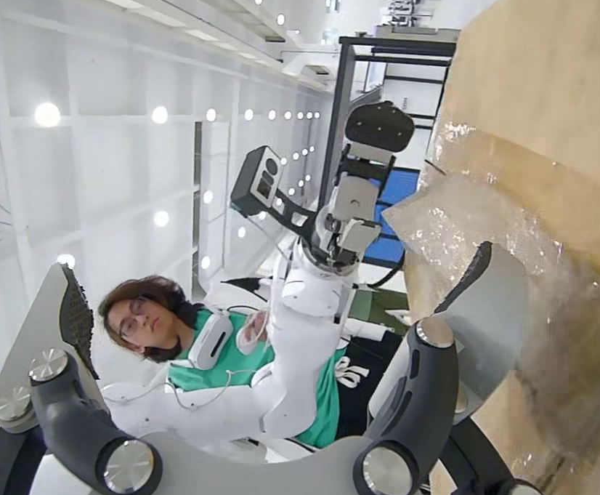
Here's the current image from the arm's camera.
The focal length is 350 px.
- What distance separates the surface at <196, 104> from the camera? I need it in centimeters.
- That's 483.4 centimeters.
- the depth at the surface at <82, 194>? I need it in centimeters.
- Its depth is about 364.0 centimeters.
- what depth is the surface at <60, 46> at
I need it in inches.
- The depth is 125.0 inches.
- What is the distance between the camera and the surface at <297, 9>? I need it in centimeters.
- 535.5 centimeters, roughly.
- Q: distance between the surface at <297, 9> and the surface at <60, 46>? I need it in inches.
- ~143.7 inches
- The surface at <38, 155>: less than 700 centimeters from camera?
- yep
